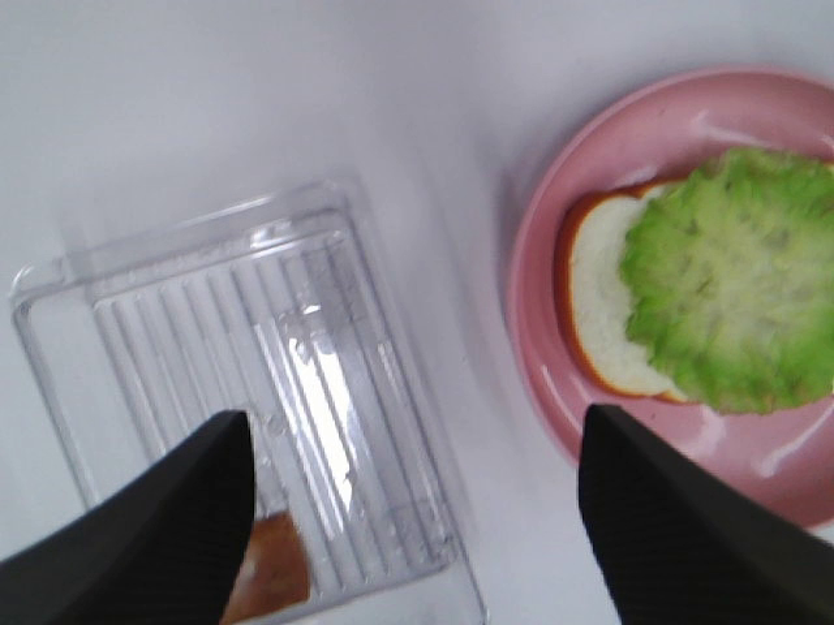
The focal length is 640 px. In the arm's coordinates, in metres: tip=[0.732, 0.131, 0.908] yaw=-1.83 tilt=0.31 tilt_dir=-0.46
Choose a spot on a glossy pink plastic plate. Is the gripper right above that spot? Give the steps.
Glossy pink plastic plate: pixel (682, 120)
Going straight down, the gripper lands at: (381, 328)
Error right in the image ≈ 0.133 m
Error up in the image ≈ 0.097 m
Image right, in the arm's axes = (cos(yaw), sin(yaw)) = (cos(-1.83), sin(-1.83)) = (-0.256, -0.967)
Image up, in the arm's axes = (-sin(yaw), cos(yaw)) = (0.967, -0.256)
Move = error right * image right + error up * image up = 0.133 * (-0.256, -0.967) + 0.097 * (0.967, -0.256) = (0.060, -0.153) m
Target = tip + move = (0.732, 0.131) + (0.060, -0.153) = (0.792, -0.022) m
Length of the move = sqrt(0.060^2 + (-0.153)^2) = 0.164 m
Lined up (within 0.02 m)? 0.164 >= 0.02, so no
